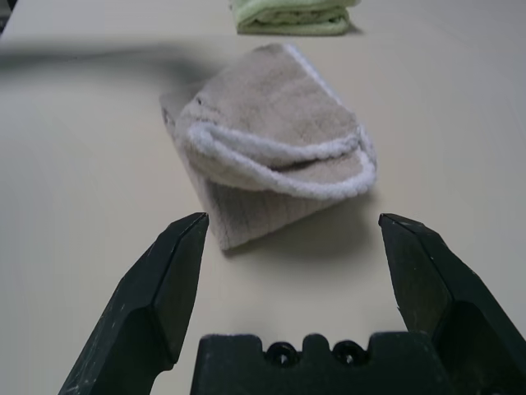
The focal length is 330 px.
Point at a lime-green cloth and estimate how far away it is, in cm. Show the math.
Position in the image: (292, 15)
Edges: (233, 18), (349, 18)
Span in the image = 349 - 233 = 116 px
Real span ≈ 15.0 cm
Distance from the camera = focal length × real span / span in the image = 330 × 15.0 / 116 = 42.7 cm
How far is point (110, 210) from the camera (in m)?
0.210
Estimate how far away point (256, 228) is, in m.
0.193
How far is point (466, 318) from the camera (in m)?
0.073
